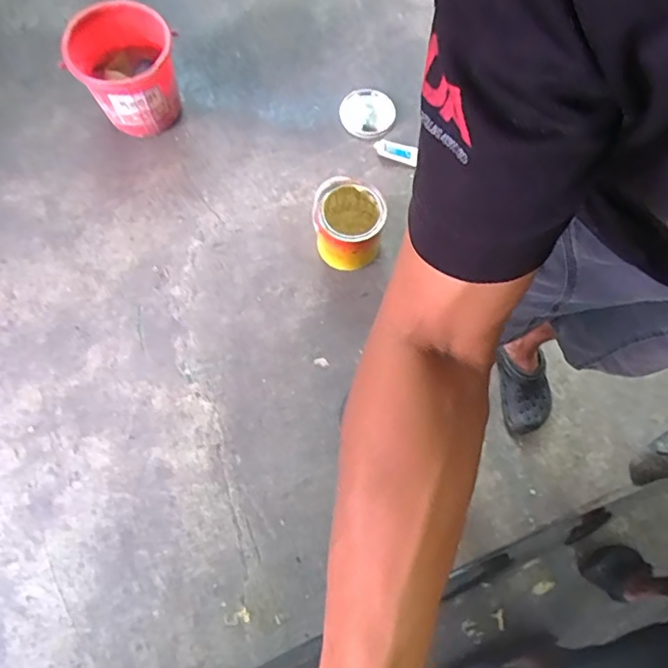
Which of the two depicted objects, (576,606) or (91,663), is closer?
(576,606)

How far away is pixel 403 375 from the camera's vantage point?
0.961 ft

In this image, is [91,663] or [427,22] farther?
[427,22]

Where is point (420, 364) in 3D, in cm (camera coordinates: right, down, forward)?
(4.6, 1.6, 29.3)

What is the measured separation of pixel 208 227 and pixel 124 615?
0.881 meters

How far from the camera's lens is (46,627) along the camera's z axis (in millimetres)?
1106

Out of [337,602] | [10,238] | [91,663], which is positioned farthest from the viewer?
[10,238]

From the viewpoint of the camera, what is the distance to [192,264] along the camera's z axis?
4.406 feet

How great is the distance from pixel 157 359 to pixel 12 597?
0.554 m

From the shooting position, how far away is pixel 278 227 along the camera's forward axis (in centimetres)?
139.9

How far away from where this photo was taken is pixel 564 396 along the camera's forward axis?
1.286m

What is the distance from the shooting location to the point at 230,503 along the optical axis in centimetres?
118.8

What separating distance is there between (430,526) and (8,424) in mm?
1214

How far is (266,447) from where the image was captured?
1222 millimetres

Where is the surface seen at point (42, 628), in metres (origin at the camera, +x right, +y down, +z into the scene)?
(-0.585, 0.590, 1.106)

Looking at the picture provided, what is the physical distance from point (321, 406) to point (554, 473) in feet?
1.792

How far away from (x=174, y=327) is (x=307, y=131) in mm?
670

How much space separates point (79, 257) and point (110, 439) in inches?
18.02

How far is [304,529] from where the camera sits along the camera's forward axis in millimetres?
1169

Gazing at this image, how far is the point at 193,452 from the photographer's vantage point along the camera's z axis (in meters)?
1.217

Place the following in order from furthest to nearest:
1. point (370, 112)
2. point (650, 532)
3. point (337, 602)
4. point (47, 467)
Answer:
point (370, 112) → point (47, 467) → point (650, 532) → point (337, 602)

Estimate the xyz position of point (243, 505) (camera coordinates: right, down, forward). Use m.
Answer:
(-0.197, 0.372, 1.190)
